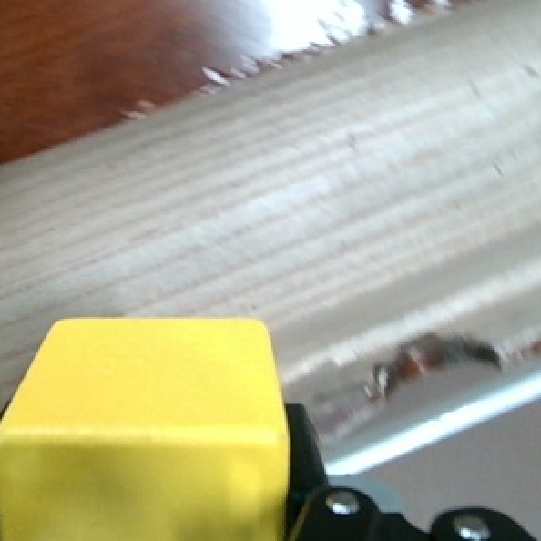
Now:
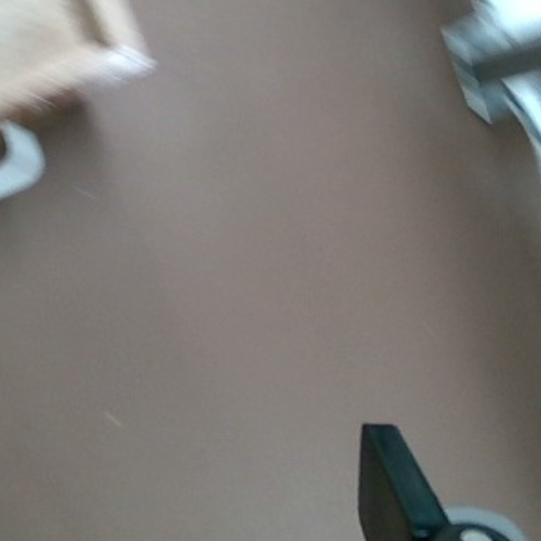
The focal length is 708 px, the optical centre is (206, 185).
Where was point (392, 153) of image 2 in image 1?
out of view
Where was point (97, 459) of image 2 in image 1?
out of view
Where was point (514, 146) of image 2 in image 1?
out of view
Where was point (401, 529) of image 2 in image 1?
on the gripper
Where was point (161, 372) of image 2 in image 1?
out of view
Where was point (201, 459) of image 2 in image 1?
out of view
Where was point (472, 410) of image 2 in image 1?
out of view
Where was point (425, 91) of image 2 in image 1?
out of view
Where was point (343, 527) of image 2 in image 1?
out of view
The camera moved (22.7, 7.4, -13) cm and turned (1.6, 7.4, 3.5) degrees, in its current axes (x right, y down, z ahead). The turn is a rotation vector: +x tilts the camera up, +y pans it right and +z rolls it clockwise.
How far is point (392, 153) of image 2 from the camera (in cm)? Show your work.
Same point in image 1: out of view, so can't triangulate
Depth ~ 64.7 cm
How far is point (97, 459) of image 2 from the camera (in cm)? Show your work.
Same point in image 1: out of view, so can't triangulate
Depth ~ 58.2 cm
